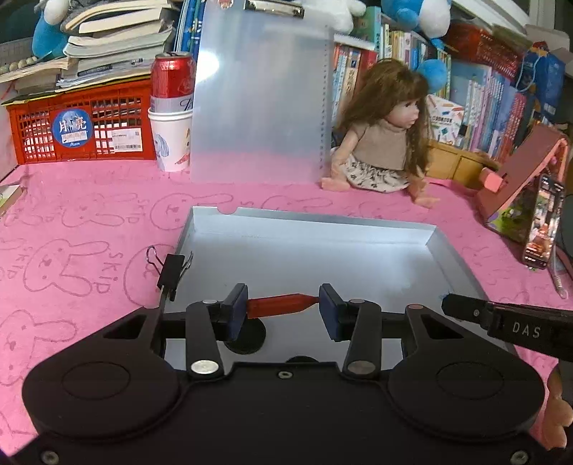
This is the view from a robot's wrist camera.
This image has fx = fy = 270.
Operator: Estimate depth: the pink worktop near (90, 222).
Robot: about 263mm
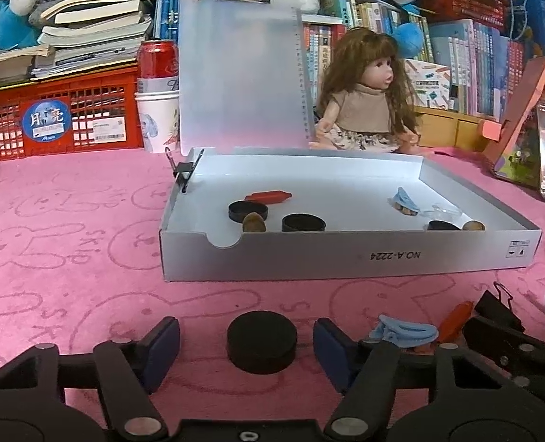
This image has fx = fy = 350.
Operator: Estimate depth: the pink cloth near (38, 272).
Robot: about 204mm
